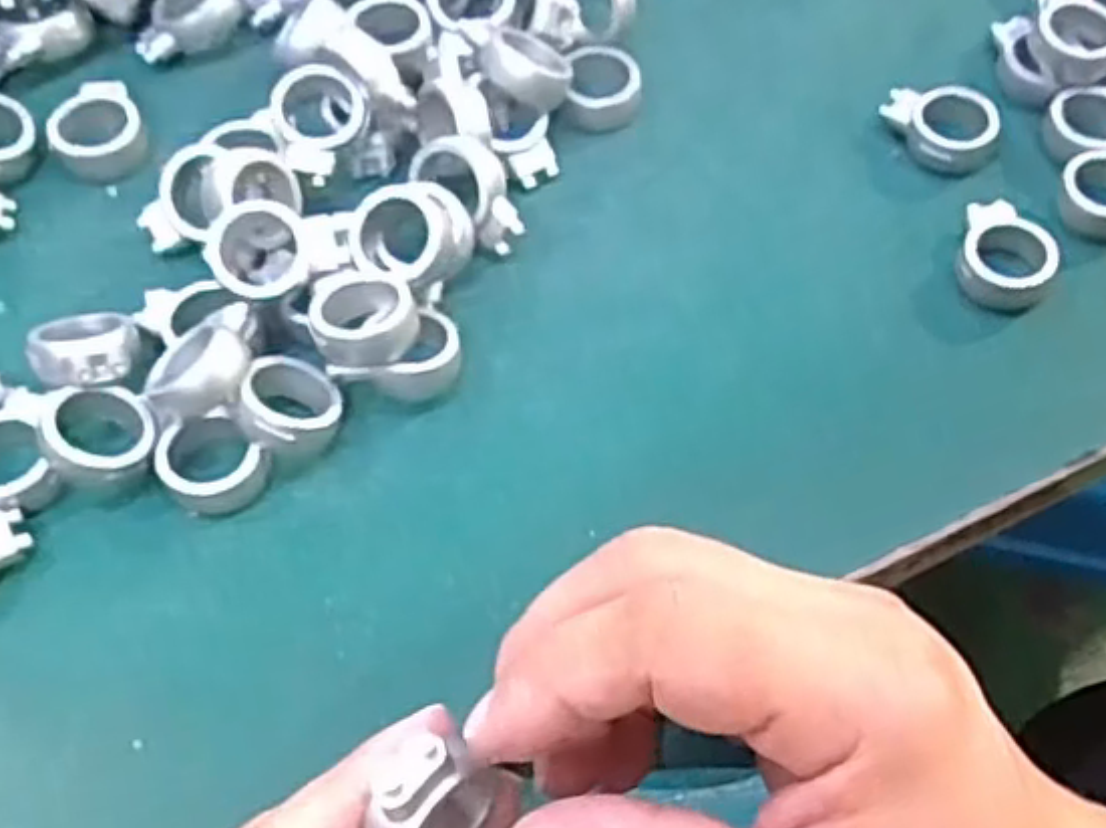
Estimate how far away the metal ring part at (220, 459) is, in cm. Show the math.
Edges: (152, 465), (273, 465)
True size ≈ 3.0 cm
Size in pixels = 273 - 152 = 121 px
Focal length ≈ 1190 px
Distance = focal length × true size / size in pixels = 1190 × 3.0 / 121 = 29.5 cm
